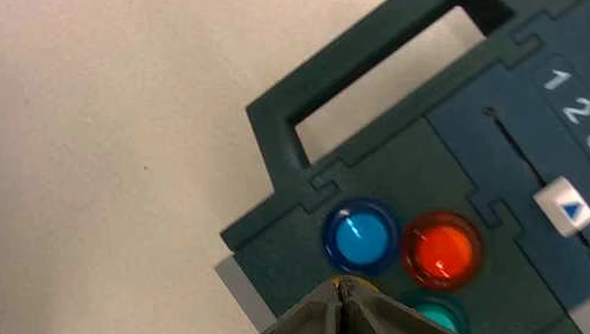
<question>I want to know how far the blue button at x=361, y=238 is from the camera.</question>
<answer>0.194 meters</answer>
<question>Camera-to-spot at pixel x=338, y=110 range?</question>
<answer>0.298 meters</answer>
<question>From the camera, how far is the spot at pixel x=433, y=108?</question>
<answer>0.200 meters</answer>
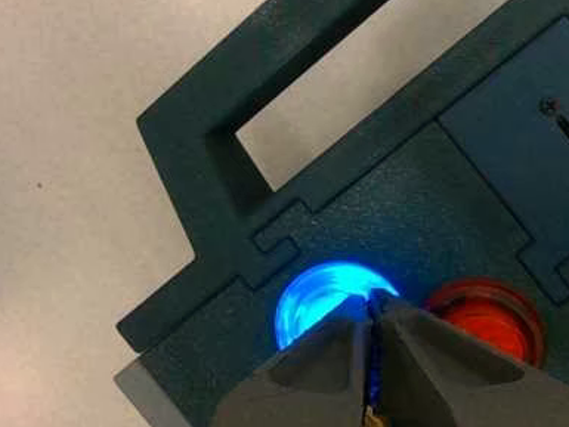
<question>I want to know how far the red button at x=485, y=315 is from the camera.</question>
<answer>0.142 meters</answer>
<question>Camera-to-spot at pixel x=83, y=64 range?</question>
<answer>0.255 meters</answer>
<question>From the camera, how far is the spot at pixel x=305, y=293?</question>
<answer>0.152 meters</answer>
